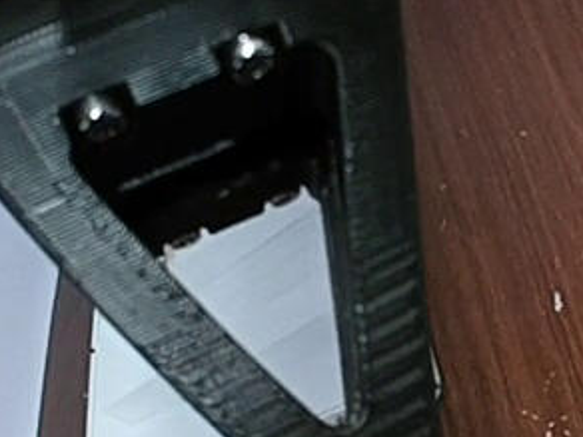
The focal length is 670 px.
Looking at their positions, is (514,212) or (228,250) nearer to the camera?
(514,212)

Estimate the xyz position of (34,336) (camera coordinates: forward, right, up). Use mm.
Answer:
(701, -284, -130)

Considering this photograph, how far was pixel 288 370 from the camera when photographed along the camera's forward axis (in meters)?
0.40

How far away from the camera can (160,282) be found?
0.08 metres

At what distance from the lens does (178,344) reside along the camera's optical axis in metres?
0.08

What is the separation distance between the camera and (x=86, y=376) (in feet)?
1.91

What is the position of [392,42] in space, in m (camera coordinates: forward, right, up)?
(0.088, 0.014, 0.024)

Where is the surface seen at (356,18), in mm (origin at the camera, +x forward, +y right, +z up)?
(87, 9, 27)

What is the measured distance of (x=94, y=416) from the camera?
467mm

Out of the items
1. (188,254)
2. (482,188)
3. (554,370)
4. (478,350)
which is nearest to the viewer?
(554,370)

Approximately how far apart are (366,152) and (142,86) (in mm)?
30

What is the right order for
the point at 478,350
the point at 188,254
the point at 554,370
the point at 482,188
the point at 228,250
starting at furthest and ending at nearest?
the point at 188,254, the point at 228,250, the point at 482,188, the point at 478,350, the point at 554,370

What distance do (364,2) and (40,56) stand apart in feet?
0.14

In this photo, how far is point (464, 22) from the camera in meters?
0.42

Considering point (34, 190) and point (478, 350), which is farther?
point (478, 350)

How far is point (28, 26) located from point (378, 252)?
0.06 metres

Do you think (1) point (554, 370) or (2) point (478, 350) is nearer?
(1) point (554, 370)

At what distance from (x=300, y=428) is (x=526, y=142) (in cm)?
29.6

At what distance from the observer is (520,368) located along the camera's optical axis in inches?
11.42

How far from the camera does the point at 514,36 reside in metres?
0.38

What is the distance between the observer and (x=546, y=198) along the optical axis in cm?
31.8
